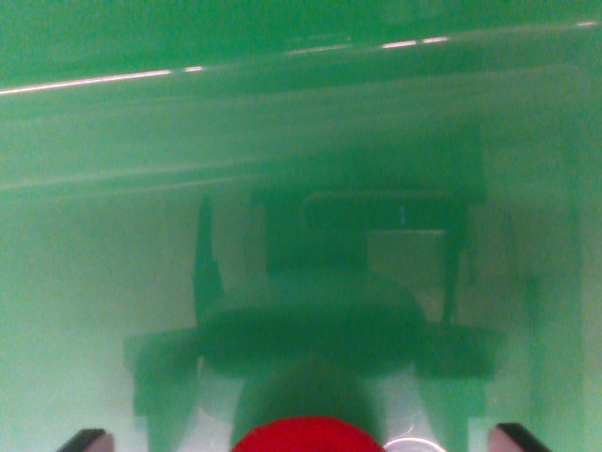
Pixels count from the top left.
(1) If I'm looking through this camera, how far away is point (x=3, y=415) in cm?
Solution: That's 20.2 centimetres.
